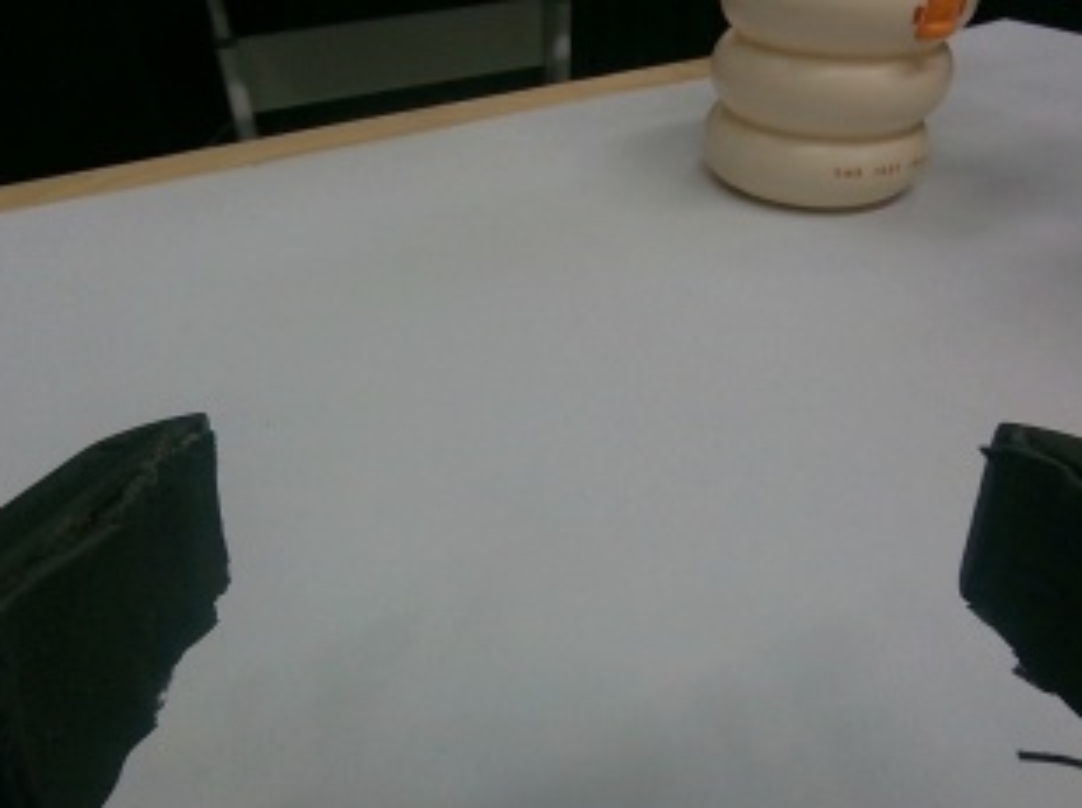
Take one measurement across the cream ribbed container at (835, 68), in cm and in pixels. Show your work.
Physical size ≈ 9.0 cm
Opposite edges: (716, 104), (933, 104)
Size in pixels = 933 - 716 = 217 px
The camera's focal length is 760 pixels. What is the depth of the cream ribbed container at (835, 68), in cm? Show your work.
Distance = focal length * physical size / size in pixels = 760 * 9.0 / 217 = 31.5 cm
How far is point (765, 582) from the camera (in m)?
0.188
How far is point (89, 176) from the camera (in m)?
0.447
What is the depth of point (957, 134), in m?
0.416
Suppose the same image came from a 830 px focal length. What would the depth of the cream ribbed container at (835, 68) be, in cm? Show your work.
Distance = focal length * physical size / size in pixels = 830 * 9.0 / 217 = 34.4 cm
